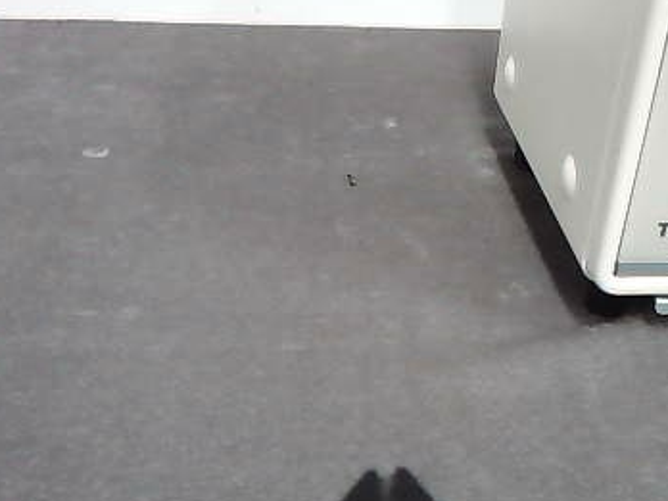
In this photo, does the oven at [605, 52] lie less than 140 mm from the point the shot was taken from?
No.

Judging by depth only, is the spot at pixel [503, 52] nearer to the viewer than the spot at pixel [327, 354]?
No.

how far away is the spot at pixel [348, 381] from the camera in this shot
332 mm.

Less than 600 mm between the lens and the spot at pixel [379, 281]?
Yes.

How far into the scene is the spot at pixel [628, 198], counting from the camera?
317 mm.

